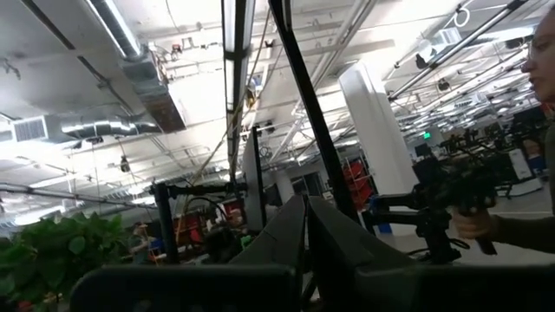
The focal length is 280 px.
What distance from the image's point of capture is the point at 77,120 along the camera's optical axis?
9.353 feet

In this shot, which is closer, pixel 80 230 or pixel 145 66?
pixel 80 230

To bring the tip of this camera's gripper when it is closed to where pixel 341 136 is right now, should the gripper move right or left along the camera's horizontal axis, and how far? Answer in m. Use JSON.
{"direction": "right", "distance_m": 1.045}

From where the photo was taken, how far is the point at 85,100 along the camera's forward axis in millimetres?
2898

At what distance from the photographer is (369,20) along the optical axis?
292.9 cm

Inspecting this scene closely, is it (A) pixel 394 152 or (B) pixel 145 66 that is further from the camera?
(A) pixel 394 152

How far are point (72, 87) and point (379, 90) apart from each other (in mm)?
3271

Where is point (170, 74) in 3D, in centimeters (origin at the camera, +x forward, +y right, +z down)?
(279.9, -109.6, -84.8)

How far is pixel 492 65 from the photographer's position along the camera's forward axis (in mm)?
4446

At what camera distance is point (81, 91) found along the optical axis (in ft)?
9.012

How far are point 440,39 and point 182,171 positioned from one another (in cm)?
444.4

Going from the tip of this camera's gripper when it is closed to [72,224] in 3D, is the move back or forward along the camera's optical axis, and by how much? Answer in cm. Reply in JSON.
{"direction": "forward", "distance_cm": 42.2}

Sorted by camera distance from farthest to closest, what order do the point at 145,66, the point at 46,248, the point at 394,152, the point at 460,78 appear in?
the point at 460,78 → the point at 394,152 → the point at 145,66 → the point at 46,248

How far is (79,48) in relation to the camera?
2287 millimetres

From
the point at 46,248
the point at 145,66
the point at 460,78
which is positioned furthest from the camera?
the point at 460,78

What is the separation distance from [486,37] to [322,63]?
2013 millimetres

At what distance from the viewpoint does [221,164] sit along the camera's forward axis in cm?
501.2

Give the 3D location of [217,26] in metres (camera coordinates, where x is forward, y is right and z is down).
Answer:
(2.438, -0.547, -1.155)

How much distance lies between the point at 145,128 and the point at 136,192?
1.987m

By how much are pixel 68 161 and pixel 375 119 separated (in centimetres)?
405.0

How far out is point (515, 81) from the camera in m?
4.676

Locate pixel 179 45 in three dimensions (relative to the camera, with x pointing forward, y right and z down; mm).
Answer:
(2519, -909, -1022)

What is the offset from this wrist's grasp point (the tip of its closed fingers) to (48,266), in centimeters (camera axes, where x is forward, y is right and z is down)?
(38.2, -41.9, 17.2)

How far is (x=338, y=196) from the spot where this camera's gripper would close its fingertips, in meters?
0.693

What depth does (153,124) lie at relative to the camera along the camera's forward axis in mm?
3270

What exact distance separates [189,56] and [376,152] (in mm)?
2352
